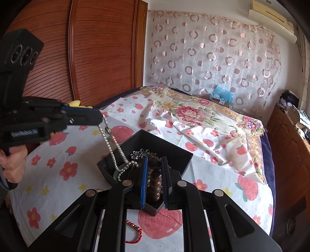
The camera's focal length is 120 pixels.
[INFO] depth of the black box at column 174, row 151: 23 cm
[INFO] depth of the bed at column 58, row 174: 20 cm
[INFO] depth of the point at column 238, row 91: 146 cm
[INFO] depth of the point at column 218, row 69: 148 cm
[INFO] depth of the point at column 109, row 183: 21 cm
